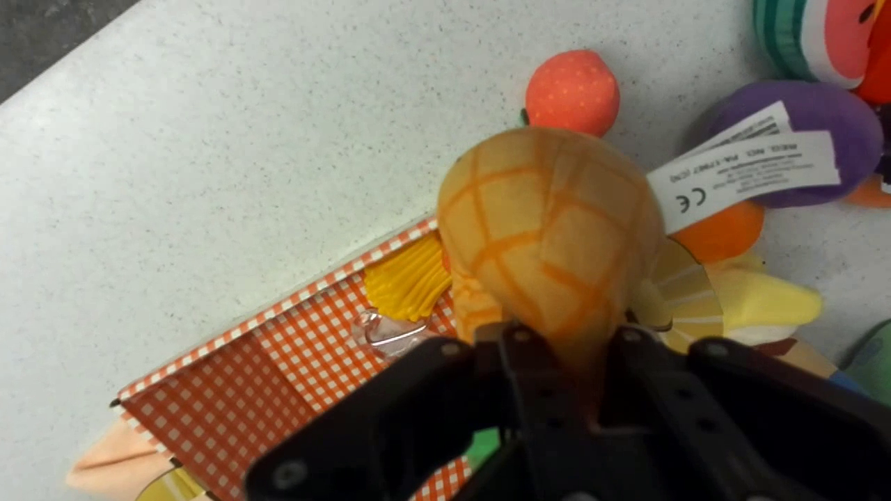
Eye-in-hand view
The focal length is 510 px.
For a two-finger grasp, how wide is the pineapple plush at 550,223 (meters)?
I'd estimate 0.066m.
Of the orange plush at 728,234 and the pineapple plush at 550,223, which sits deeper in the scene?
The orange plush is the more distant one.
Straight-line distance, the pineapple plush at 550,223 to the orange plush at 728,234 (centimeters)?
Roughly 22.1cm in a straight line.
